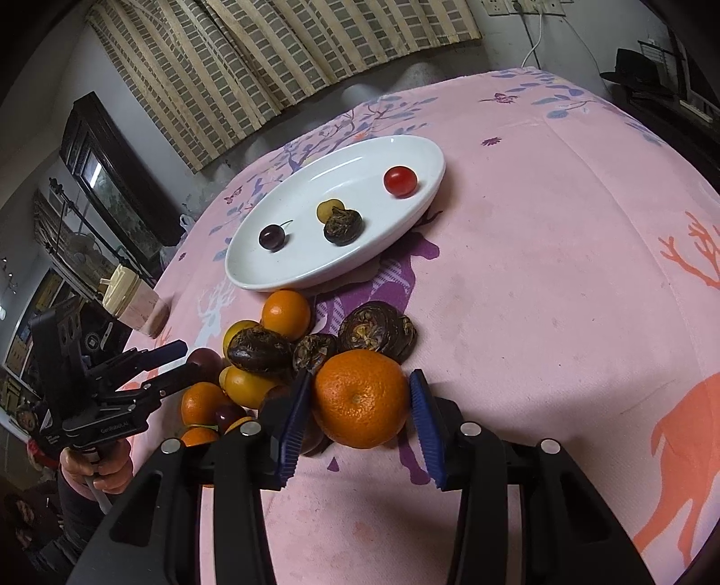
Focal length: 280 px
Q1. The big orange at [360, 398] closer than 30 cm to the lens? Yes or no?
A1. yes

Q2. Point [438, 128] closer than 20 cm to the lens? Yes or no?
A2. no

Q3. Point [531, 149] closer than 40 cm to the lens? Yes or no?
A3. yes

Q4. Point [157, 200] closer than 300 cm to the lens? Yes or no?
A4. yes

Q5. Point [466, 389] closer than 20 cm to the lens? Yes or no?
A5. yes

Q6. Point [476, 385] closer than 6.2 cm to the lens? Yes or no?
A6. no

